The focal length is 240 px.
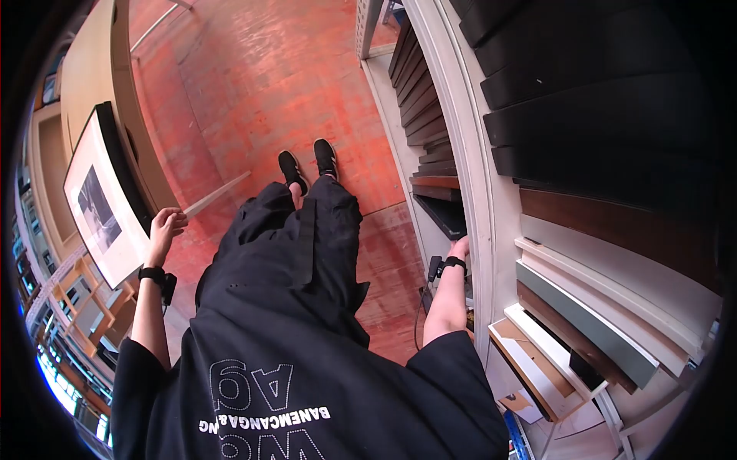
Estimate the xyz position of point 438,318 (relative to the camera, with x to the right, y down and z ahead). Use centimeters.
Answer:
(12.5, 18.1, 41.3)

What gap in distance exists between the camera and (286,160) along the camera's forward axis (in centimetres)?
112.2

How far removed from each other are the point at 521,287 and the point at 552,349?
0.12m

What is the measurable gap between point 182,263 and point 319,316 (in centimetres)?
163.6

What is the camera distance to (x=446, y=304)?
0.44m

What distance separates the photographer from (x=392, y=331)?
1.65 m

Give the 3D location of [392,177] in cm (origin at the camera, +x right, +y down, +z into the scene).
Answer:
(10.8, -25.5, 125.5)

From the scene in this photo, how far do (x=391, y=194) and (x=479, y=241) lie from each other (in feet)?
3.37

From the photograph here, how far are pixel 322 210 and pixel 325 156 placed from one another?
2.050ft

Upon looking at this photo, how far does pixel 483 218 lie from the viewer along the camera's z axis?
0.28 meters

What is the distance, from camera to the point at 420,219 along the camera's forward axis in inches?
46.81

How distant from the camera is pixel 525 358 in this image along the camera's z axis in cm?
25.2

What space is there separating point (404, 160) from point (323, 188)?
0.51 metres

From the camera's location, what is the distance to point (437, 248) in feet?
4.14

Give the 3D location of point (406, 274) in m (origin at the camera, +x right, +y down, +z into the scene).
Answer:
(0.230, 0.338, 1.564)

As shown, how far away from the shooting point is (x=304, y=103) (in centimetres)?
104.8

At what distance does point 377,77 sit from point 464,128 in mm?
839

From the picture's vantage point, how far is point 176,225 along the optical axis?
0.38 m
